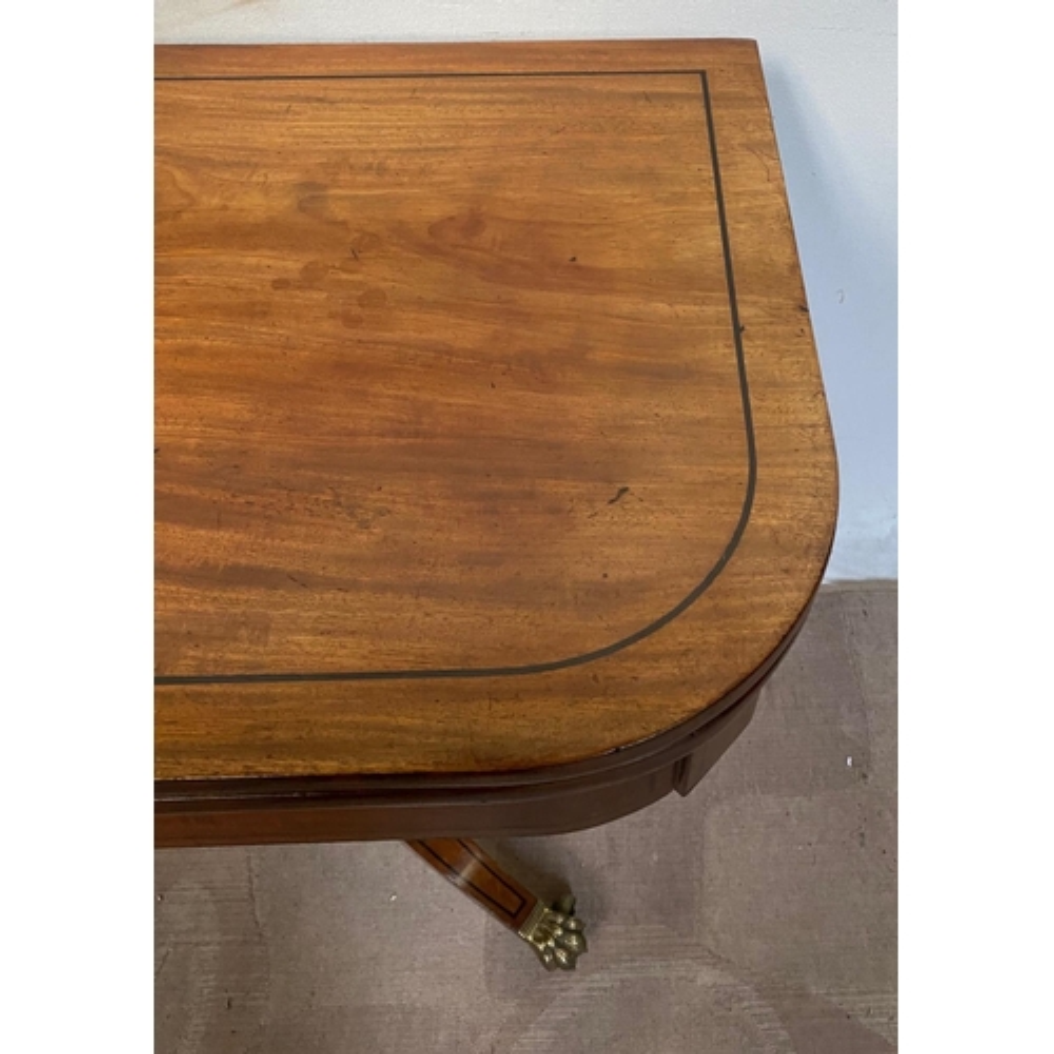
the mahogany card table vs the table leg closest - the mahogany card table
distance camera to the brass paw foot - 4.9 feet
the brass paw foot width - 0.2 feet
